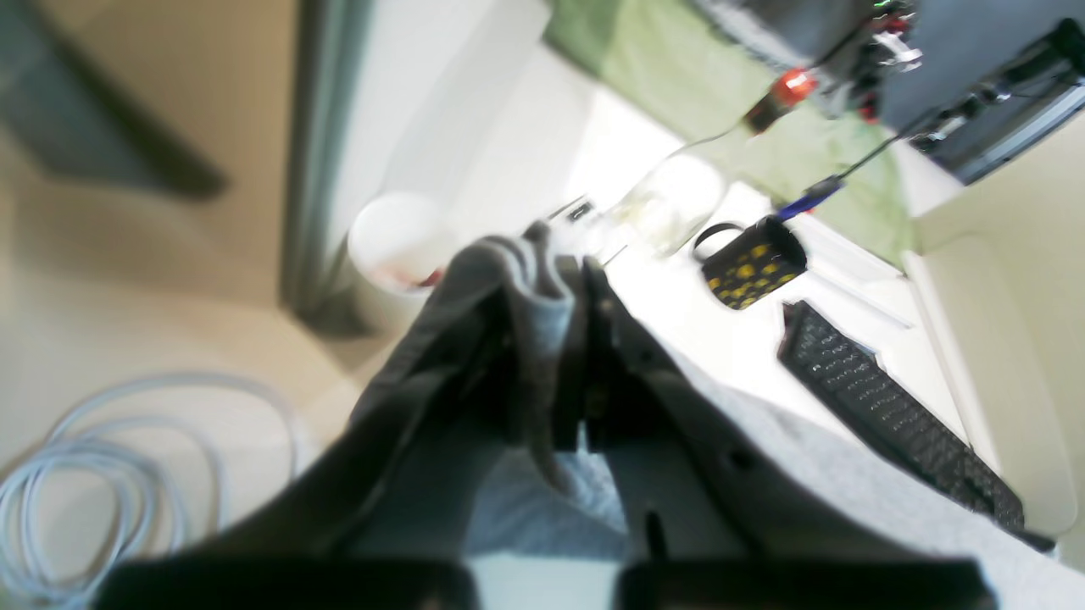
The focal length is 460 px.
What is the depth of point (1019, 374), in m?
0.71
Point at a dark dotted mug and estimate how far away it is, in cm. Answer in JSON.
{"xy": [759, 261], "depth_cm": 52.3}
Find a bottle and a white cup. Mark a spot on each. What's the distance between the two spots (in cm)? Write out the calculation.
Bottle: pixel (664, 208), depth ~ 54.7 cm
White cup: pixel (404, 242), depth ~ 36.1 cm
Difference in the image plane ~ 25.8 cm
Depth difference = 54.7 - 36.1 = 18.6 cm
Total distance = sqrt(difference in the image plane**2 + depth difference**2) = sqrt(25.8**2 + 18.6**2) = 31.8 cm
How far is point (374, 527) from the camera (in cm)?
5.5
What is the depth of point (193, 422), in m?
0.30
